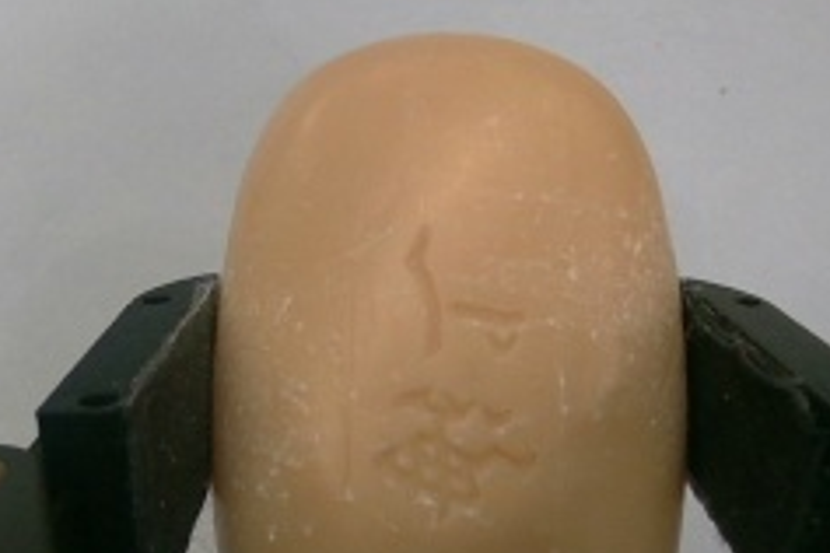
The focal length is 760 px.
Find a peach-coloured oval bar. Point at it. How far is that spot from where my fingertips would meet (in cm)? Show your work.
Where the fingertips would meet: pixel (429, 317), depth ≈ 10.8 cm
Peach-coloured oval bar: pixel (450, 341), depth ≈ 8.5 cm
Ahead = object depth - fingertip depth = 8.5 - 10.8 = -2.3 cm
Right of the fingertips ≈ 0.1 cm
Down from the fingertips ≈ 0.4 cm
Distance = √(ahead² + right² + down²) = √((-2.3)² + 0.1² + 0.4²) = 2.3 cm
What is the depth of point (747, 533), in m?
0.09
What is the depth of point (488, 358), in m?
0.09
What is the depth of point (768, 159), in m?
0.18
